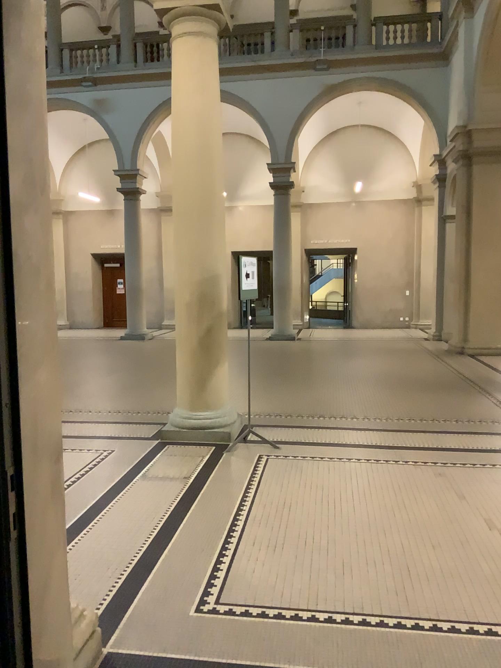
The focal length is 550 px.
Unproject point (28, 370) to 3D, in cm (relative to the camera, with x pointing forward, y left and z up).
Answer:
(149, 60, -12)

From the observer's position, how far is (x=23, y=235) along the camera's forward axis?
58.3 inches

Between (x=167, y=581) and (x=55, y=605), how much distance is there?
124 centimetres

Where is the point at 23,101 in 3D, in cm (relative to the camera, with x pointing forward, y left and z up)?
(137, 56, 56)

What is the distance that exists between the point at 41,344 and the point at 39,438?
0.31 meters

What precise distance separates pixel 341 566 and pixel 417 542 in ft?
1.86

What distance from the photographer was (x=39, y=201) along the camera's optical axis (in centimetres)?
150

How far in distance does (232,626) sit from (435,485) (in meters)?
2.25

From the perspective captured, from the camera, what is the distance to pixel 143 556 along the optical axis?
3.18 metres

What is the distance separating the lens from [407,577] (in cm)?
293

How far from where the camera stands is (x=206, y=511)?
149 inches

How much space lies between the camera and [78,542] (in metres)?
3.36

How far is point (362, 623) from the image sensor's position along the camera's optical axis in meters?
2.53

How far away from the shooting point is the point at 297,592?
2783mm

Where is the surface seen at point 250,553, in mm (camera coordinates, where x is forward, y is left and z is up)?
(3195, -6, -1307)

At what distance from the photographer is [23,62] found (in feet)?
4.48
